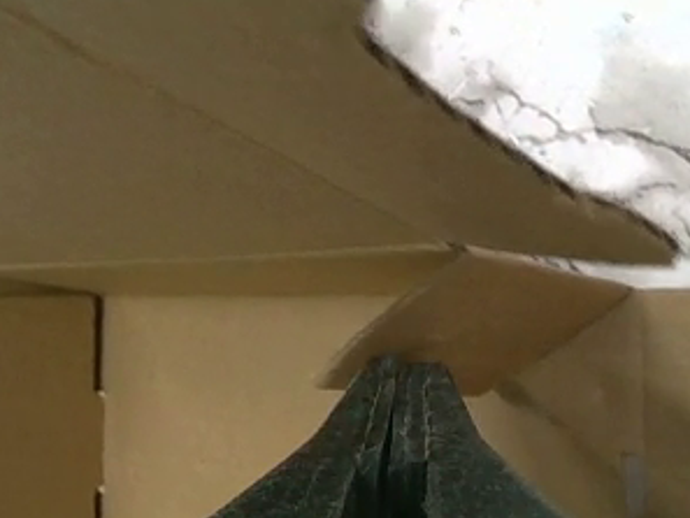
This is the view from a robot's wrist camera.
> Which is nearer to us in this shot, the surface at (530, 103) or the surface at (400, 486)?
The surface at (400, 486).
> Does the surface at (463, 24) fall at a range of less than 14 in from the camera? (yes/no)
Yes.
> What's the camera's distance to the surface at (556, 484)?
6.9 in.
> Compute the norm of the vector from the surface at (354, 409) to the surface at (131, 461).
6.1 in.
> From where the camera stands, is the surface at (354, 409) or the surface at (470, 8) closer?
The surface at (354, 409).
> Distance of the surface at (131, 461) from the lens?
10.1 in.
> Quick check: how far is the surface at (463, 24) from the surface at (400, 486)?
7.2 in.
